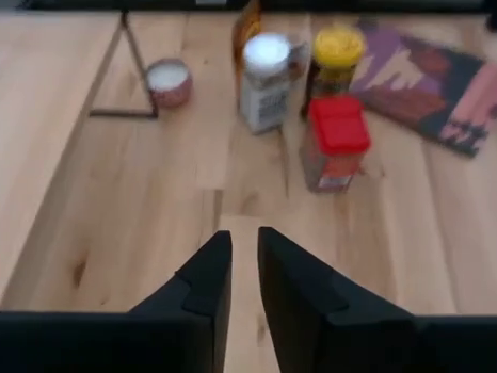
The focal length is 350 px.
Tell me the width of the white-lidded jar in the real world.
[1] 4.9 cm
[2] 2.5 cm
1
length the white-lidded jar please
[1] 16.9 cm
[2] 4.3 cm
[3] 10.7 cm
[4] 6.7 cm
3
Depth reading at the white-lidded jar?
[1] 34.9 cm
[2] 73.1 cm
1
